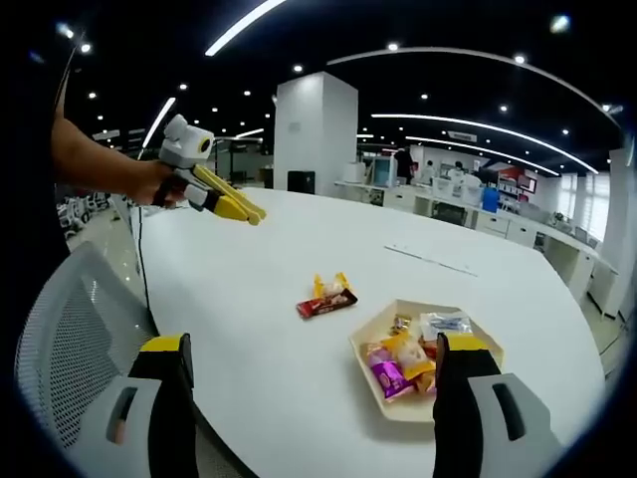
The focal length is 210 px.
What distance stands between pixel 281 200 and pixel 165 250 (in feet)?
2.784

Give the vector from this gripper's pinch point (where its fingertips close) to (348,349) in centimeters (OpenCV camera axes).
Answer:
(3.4, 8.3, 12.0)

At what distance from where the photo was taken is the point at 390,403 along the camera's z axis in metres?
0.156

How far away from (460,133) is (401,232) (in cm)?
601.5

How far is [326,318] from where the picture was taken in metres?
0.307

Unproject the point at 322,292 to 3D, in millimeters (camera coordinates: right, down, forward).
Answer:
(15, 84, 353)

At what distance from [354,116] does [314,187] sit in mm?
1630

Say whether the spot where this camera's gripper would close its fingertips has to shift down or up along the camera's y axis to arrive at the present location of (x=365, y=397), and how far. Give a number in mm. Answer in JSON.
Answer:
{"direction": "down", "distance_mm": 110}

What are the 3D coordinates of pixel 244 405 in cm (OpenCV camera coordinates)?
(-7.2, 16.6, 15.9)

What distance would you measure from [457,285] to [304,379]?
390mm

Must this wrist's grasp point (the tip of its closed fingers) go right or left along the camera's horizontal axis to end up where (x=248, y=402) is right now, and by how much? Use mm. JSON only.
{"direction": "left", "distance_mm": 79}

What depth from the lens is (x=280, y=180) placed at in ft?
11.107

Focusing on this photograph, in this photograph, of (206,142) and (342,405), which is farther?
(206,142)

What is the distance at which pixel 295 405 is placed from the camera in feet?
0.547

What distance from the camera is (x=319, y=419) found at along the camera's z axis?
0.498 ft

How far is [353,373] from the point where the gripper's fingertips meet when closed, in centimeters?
13.2

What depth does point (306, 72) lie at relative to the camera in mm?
2629

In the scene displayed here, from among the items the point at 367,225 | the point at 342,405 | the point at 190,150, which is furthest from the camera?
the point at 367,225

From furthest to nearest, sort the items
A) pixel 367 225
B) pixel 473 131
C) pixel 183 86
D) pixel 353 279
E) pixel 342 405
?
pixel 473 131 → pixel 183 86 → pixel 367 225 → pixel 353 279 → pixel 342 405

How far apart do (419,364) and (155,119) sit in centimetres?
534.4

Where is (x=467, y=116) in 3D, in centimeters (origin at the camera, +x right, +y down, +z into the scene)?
(357.8, -298.0, 324.0)

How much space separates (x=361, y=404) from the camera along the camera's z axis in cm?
16.7

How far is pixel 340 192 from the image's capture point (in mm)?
3263

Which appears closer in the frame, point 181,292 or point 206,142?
point 206,142

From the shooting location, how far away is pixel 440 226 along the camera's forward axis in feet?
2.866

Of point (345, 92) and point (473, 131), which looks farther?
point (473, 131)

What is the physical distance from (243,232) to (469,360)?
68.9 cm
